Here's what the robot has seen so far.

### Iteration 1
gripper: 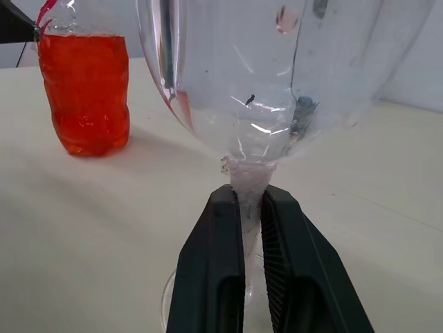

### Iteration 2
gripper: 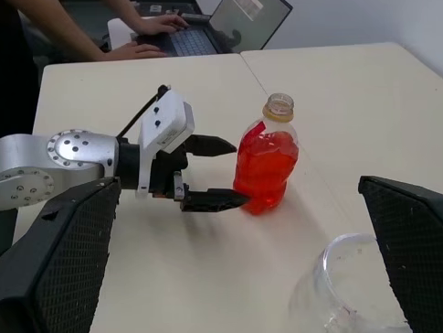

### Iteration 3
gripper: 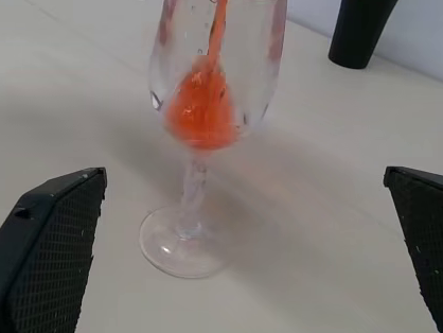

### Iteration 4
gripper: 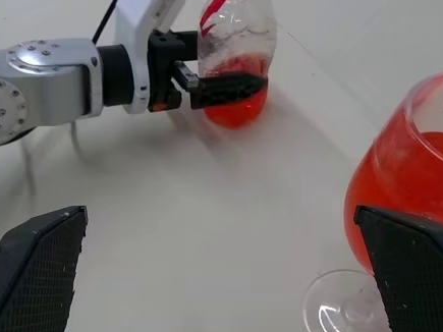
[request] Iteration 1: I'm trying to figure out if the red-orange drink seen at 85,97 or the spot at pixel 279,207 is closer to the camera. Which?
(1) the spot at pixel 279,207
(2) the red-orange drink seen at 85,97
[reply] (1) the spot at pixel 279,207
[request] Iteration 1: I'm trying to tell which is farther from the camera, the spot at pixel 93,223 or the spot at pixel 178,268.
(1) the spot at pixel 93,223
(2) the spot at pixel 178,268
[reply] (1) the spot at pixel 93,223
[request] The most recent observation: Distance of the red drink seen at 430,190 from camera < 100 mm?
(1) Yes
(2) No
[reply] (2) No
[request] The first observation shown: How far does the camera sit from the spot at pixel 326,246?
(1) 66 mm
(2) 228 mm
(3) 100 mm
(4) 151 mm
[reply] (1) 66 mm
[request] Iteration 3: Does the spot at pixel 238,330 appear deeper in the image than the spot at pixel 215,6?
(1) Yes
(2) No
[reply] (1) Yes
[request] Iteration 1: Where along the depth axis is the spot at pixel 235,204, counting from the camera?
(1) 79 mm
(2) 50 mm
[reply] (1) 79 mm
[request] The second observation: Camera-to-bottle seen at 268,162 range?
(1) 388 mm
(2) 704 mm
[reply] (1) 388 mm
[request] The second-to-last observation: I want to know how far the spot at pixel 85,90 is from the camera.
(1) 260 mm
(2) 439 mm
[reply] (2) 439 mm
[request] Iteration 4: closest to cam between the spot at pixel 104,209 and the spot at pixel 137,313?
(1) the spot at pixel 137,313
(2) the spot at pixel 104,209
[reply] (1) the spot at pixel 137,313
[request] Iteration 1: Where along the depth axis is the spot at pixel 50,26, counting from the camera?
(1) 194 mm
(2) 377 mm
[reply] (1) 194 mm
